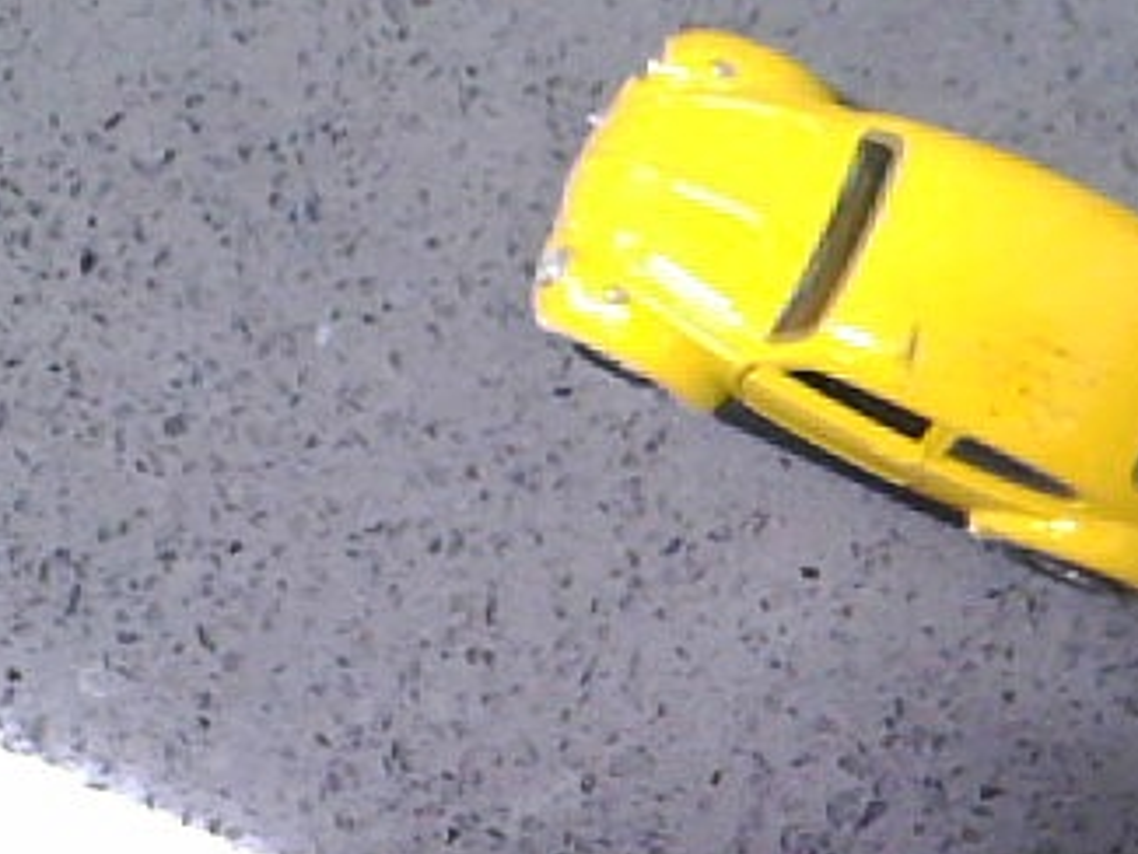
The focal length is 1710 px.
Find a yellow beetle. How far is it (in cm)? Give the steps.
Position in the image: (870, 288)
Opposite edges: (872, 482), (1021, 162)
Apparent span = sqrt((1021 - 872)^2 + (482 - 162)^2) = 353 px
Real span ≈ 4.8 cm
Distance from the camera = focal length * real span / apparent span = 1710 * 4.8 / 353 = 23.3 cm
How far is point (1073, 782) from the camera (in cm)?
24.7
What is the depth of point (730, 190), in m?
0.225
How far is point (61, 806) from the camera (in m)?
0.245
